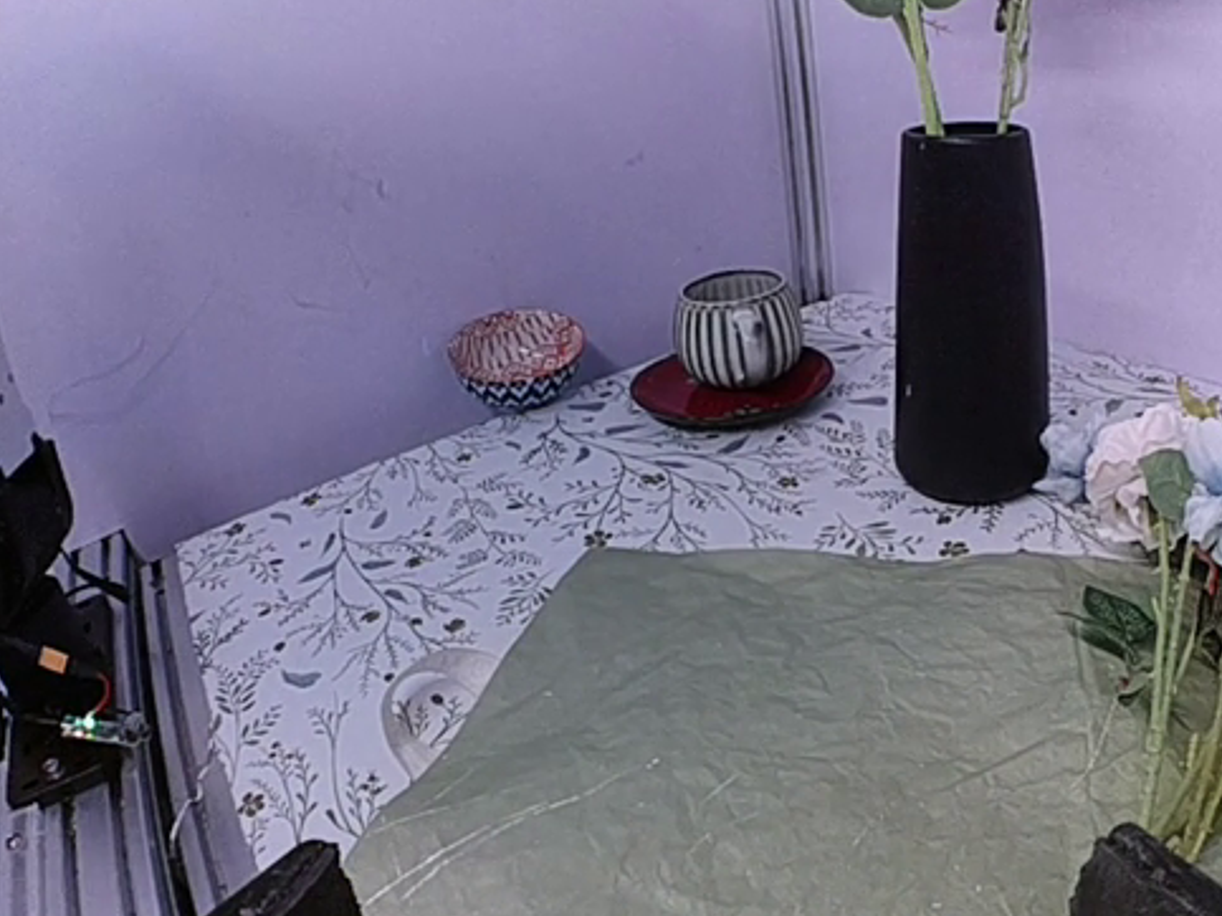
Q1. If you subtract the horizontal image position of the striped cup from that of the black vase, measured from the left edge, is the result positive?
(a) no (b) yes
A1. (b)

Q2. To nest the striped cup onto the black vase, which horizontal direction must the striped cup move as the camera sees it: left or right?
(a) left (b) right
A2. (b)

